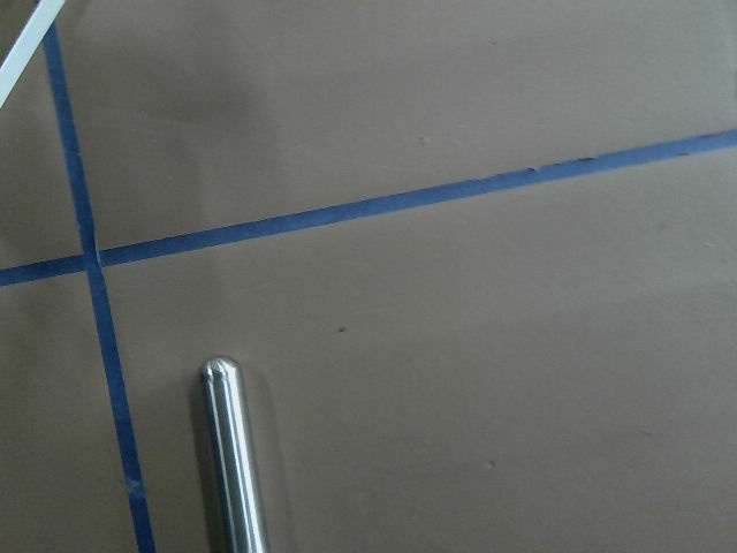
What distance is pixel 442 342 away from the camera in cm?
31.1

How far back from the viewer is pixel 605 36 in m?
0.313

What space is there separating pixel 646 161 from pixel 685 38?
3.03 inches

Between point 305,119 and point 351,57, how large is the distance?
45 mm

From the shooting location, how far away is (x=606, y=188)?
31.2 cm

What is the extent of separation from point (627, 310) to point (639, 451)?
8.1 cm

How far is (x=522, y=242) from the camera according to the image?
31.2cm

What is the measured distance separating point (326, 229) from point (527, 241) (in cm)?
11.8

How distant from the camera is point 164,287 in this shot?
312mm

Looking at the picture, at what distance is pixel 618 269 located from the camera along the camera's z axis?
0.311m

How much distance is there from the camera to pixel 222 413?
29.4cm

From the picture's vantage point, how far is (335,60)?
31.4 cm

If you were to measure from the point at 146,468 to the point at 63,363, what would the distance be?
0.255 feet

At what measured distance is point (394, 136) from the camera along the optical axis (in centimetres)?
31.3

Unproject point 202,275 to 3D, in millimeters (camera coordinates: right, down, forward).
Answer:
(-97, -2, 312)

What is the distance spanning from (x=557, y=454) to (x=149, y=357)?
0.243 meters

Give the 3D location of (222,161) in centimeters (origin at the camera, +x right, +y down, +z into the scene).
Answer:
(-8.5, -6.9, 31.3)

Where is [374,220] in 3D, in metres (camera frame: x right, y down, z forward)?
(0.003, -0.034, 0.313)
